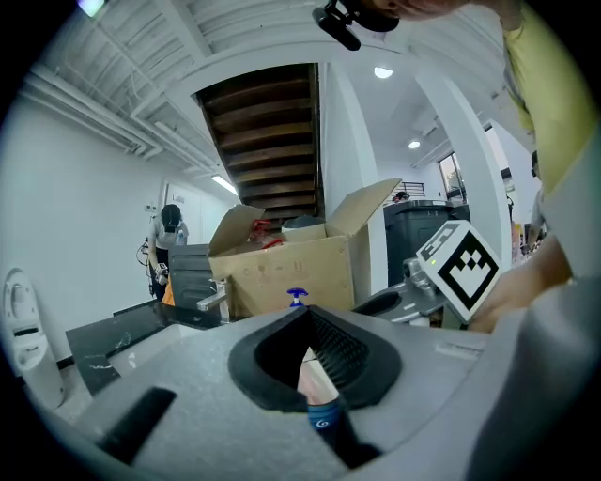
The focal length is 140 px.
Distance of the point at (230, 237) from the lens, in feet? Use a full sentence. The depth of the point at (230, 237) is 2.0 feet.
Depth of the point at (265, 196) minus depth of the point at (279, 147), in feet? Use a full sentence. The distance from the camera to the point at (265, 196) exceeds that to the point at (279, 147) by 1.9 feet.
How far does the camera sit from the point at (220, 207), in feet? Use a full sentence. Seen from the camera, the point at (220, 207) lies at a depth of 10.7 feet.
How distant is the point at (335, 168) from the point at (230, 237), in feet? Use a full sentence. The segment joining the point at (230, 237) and the point at (335, 168) has a length of 3.8 feet.
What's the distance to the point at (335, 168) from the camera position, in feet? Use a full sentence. From the viewpoint of this photo, the point at (335, 168) is 4.2 feet away.
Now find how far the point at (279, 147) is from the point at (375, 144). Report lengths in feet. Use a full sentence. The point at (375, 144) and the point at (279, 147) are 14.2 feet apart.
